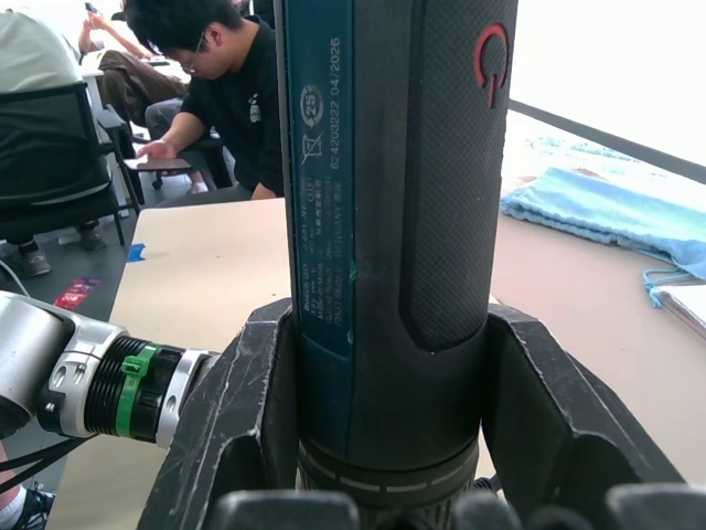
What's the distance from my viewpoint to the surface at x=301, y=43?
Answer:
6.1 centimeters
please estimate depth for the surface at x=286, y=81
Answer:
6.5 centimeters
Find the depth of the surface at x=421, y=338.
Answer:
6.9 centimeters
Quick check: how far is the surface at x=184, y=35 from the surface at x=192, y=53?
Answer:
4.1 centimeters
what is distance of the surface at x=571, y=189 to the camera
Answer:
68.1 centimeters
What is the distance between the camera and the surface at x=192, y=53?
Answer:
97.4 centimeters
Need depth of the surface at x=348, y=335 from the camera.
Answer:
7.0 centimeters
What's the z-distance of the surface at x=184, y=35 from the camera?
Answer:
94.1 centimeters
